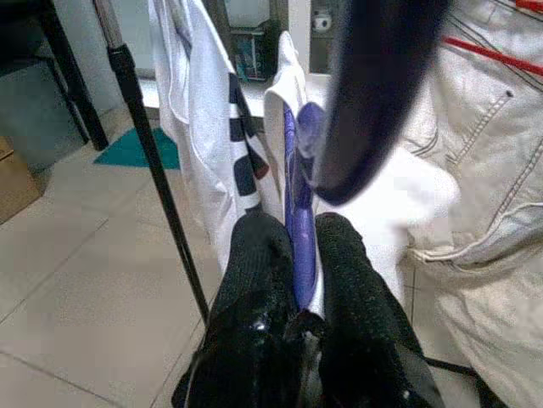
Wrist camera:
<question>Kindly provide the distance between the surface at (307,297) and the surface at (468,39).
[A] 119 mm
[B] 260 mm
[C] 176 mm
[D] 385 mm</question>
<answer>[D] 385 mm</answer>
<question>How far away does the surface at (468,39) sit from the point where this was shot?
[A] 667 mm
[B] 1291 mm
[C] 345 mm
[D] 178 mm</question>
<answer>[C] 345 mm</answer>
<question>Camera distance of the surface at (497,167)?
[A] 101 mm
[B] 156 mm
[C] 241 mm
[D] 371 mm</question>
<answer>[D] 371 mm</answer>
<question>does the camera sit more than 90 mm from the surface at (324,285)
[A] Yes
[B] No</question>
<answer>[B] No</answer>
